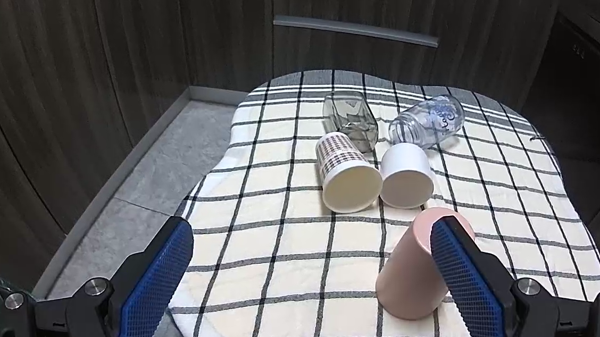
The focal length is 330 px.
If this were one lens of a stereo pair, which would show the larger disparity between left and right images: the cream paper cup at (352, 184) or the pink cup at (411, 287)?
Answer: the pink cup
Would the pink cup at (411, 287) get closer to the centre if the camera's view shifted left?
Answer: no
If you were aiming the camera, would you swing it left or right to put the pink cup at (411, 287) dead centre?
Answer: right
